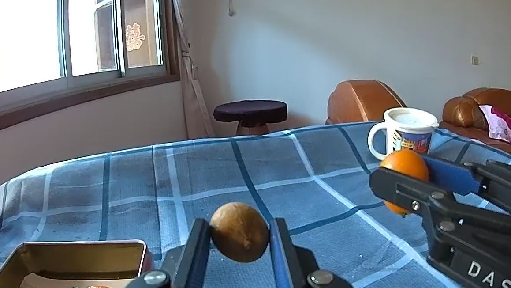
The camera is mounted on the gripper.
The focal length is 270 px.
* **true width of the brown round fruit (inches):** 1.0
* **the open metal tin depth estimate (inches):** 7.7
